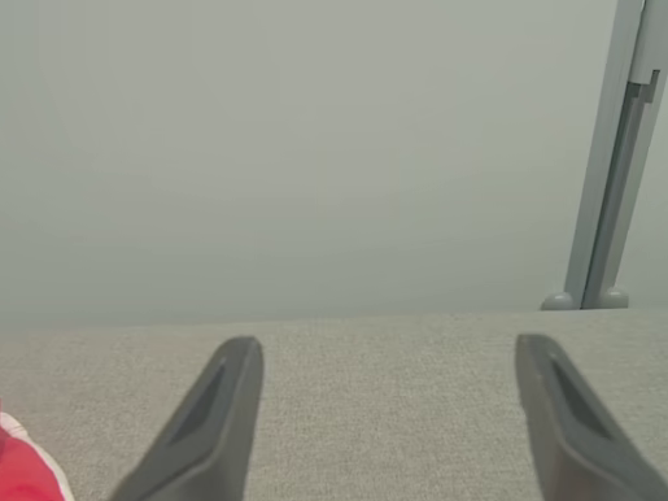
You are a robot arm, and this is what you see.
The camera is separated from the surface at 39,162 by 63.7 centimetres.
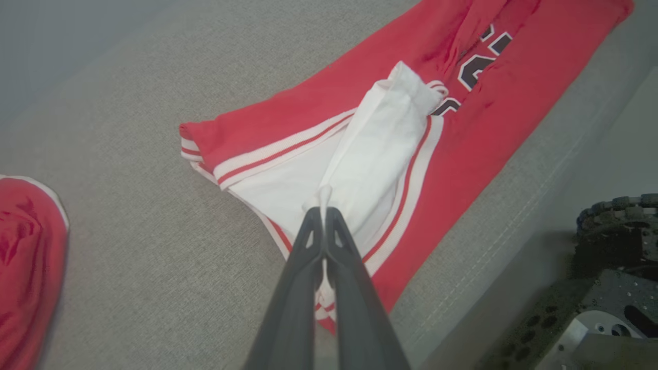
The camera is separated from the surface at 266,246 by 17.7 centimetres.
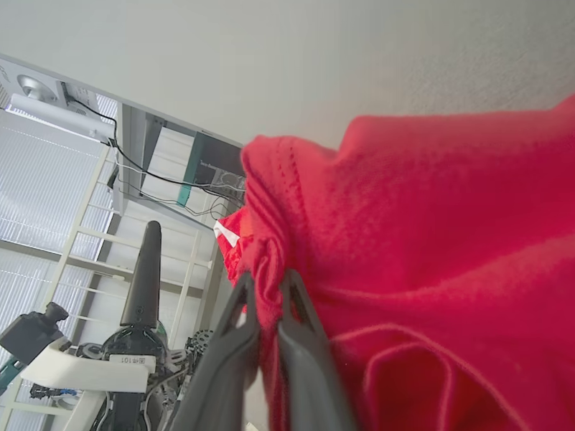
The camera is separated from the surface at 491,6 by 23.5 centimetres.
